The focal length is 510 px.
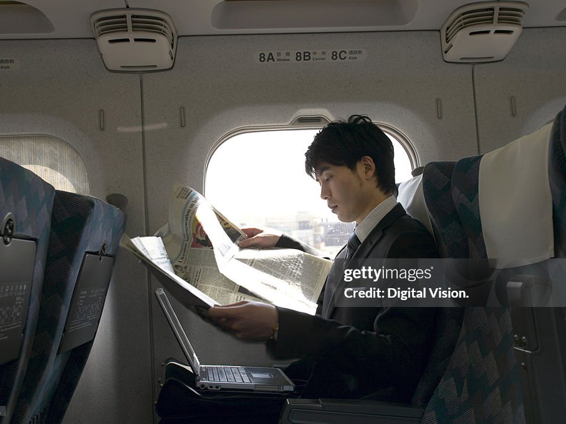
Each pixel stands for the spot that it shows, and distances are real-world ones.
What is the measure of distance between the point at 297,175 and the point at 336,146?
845 mm

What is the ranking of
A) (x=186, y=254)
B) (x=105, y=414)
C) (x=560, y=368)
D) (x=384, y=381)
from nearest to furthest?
(x=560, y=368)
(x=384, y=381)
(x=186, y=254)
(x=105, y=414)

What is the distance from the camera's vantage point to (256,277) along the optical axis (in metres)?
2.07

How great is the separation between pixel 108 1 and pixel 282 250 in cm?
141

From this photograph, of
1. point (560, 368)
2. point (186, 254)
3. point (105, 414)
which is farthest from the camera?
point (105, 414)

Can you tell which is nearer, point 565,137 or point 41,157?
point 565,137

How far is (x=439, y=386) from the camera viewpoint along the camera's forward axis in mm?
1404

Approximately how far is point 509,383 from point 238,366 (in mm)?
1561

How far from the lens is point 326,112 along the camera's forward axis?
2756 mm

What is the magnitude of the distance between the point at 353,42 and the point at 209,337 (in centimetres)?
177

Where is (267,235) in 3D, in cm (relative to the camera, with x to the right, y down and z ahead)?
(-8, 12, 249)

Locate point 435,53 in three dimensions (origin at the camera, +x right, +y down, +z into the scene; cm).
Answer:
(84, -87, 280)

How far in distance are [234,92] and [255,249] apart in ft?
2.93

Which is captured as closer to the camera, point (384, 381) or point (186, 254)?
point (384, 381)

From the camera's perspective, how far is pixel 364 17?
2.72m

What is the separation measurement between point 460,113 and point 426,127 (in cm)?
21

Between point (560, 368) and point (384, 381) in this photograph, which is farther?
point (384, 381)

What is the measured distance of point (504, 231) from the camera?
117cm

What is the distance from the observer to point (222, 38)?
2728mm

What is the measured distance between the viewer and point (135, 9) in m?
2.42

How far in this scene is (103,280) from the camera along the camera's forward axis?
2.04m

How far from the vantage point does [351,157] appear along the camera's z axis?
1.97 metres

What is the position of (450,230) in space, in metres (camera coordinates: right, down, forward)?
(0.46, 0.05, 1.40)
